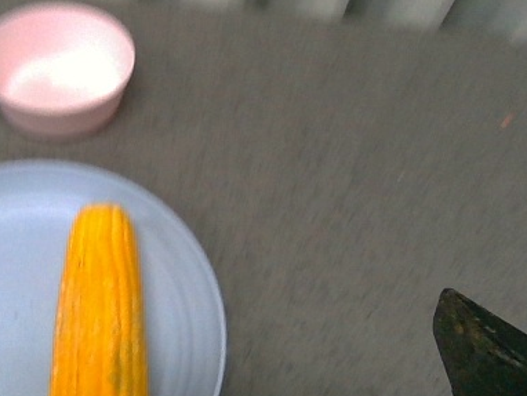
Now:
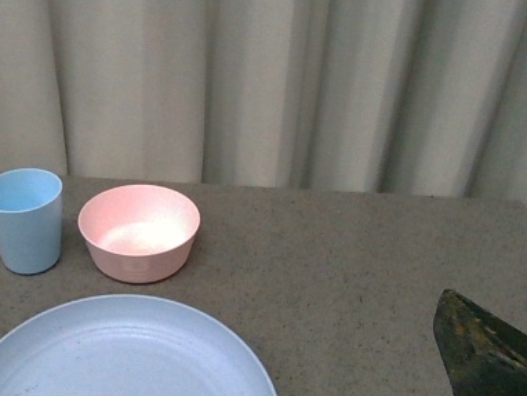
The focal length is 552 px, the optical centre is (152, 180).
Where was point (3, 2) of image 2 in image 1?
out of view
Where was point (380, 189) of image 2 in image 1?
[351, 9]
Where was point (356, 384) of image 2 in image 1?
[308, 265]
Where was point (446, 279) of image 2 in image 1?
[417, 133]
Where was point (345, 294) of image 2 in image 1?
[302, 152]
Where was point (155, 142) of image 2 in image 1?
out of view
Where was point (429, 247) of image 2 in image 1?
[400, 92]
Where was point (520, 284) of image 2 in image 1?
[492, 140]
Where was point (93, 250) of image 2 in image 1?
out of view
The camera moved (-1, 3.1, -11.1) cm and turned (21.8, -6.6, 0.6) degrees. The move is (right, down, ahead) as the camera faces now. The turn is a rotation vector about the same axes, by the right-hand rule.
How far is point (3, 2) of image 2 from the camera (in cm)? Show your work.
Match in image 1: out of view, so can't triangulate
Estimated depth ≈ 58.1 cm
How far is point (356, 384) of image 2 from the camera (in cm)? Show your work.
Match in image 1: (308, 265)
Lens distortion: small
Without the rotation = (308, 265) rotated by (-21.8, 6.6, -0.6) degrees = (412, 514)
Parallax in y = 514 − 384 = 130 px
Pixels from centre = 514 − 180 = 334 px
Depth = (focal length × move down − pixels from centre × move ahead) ÷ parallax = (552 × 3.1 − 334 × (-11.1)) ÷ 130 = (1711.2 − (-3707.4)) ÷ 130 = 5418.6 ÷ 130 = 41.7 cm
